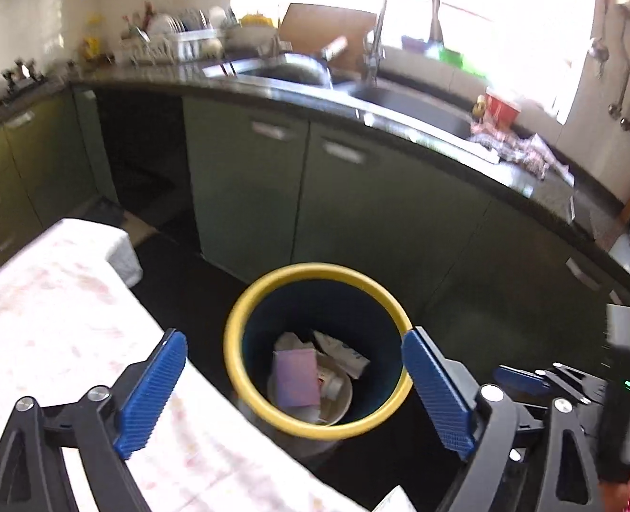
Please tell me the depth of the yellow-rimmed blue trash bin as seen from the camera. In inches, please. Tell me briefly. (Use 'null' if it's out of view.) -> 13.5 inches.
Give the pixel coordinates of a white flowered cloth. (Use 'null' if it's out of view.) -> (56, 318)
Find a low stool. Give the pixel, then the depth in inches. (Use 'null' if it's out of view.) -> null
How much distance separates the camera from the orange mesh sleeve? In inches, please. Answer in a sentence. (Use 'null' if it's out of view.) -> null
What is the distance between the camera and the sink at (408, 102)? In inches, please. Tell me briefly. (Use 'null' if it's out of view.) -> 30.9 inches from the camera.
